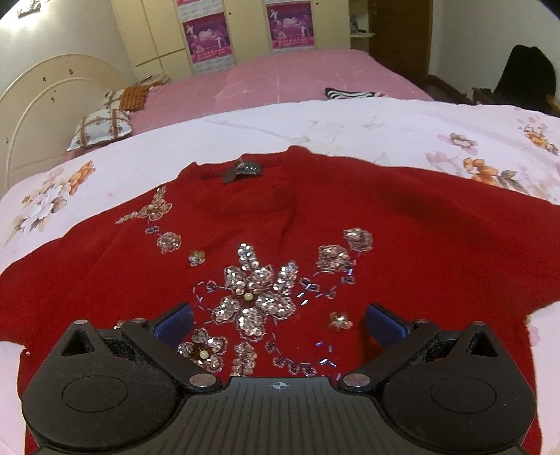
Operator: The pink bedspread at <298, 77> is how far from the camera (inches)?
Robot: Roughly 42.2 inches
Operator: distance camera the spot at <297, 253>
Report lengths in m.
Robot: Roughly 0.186 metres
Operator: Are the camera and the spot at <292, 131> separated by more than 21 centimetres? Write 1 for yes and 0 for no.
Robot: 1
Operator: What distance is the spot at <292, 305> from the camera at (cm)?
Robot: Roughly 16.3 centimetres
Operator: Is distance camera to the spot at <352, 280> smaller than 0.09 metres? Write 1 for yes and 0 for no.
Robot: 0
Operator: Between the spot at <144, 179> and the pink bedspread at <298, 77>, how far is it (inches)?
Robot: Roughly 42.6 inches
